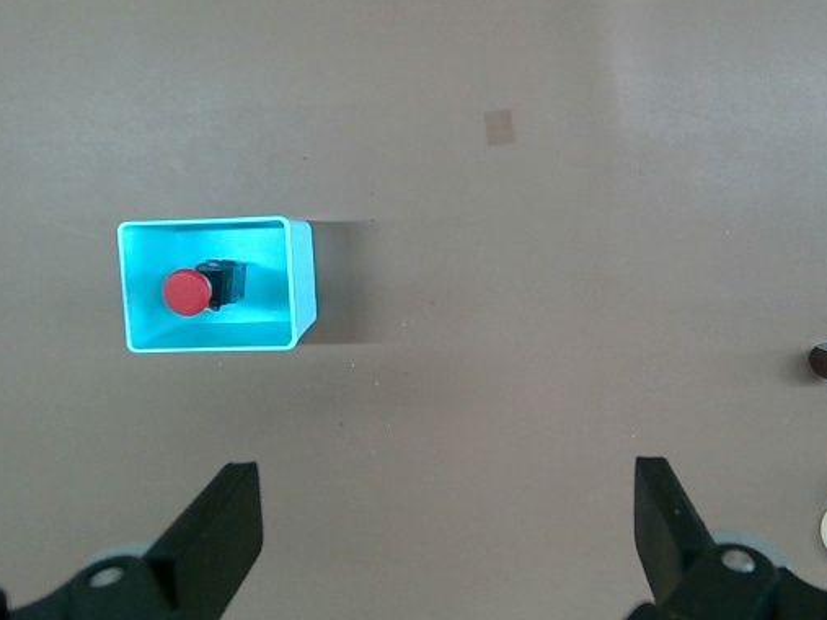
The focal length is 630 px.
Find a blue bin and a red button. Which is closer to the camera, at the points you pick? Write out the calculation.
Blue bin: at (274, 314), depth ≈ 58.0 cm
Red button: at (186, 289), depth ≈ 50.4 cm
Depths: 50.4 < 58.0
Closer: red button
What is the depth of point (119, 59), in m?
0.570
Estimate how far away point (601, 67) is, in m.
0.542
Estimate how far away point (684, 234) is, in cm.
54.9
